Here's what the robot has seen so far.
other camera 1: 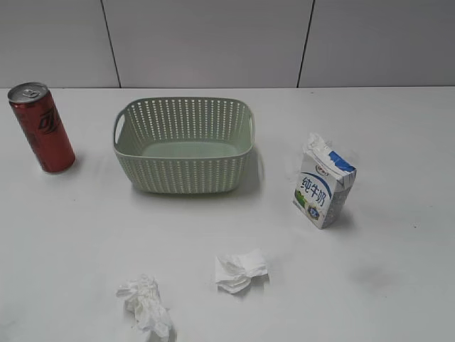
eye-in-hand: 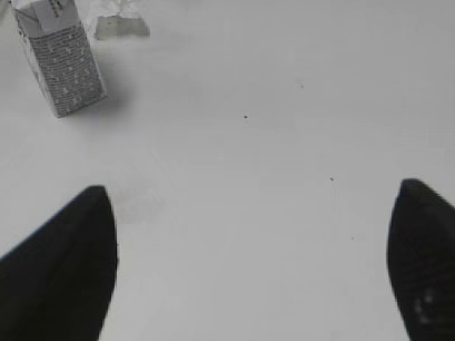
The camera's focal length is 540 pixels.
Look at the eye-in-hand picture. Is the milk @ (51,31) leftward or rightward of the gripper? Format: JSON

{"result": "left"}

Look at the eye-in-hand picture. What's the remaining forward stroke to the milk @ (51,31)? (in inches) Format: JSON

{"result_in": 9.3}

